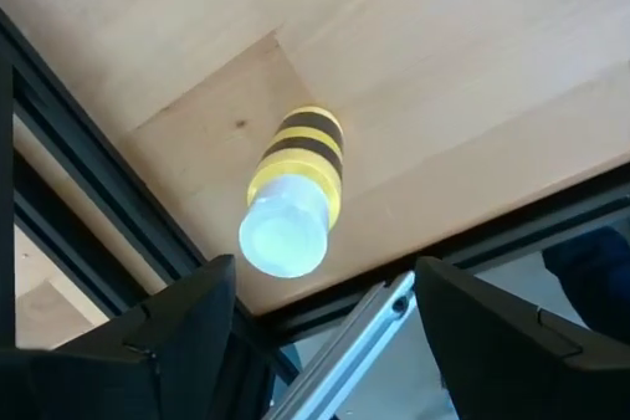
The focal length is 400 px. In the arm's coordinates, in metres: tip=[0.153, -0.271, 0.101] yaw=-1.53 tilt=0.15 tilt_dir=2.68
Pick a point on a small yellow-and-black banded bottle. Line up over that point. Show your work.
Small yellow-and-black banded bottle: pixel (292, 198)
Spot straight below the gripper: (324, 249)
Offset right in the image ≈ -0.010 m
Offset up in the image ≈ 0.013 m
Image right, in the arm's axes = (cos(yaw), sin(yaw)) = (cos(-1.53), sin(-1.53)) = (0.041, -0.999)
Image up, in the arm's axes = (-sin(yaw), cos(yaw)) = (0.999, 0.041)
Move = offset right · image right + offset up · image up = -0.010 · (0.041, -0.999) + 0.013 · (0.999, 0.041) = (0.013, 0.011) m
New position = tip + move = (0.153, -0.271) + (0.013, 0.011) = (0.166, -0.260) m
Length of the move = √(0.013² + 0.011²) = 0.017 m
Lined up to begin with (within 0.02 m)? 0.017 < 0.02, so yes
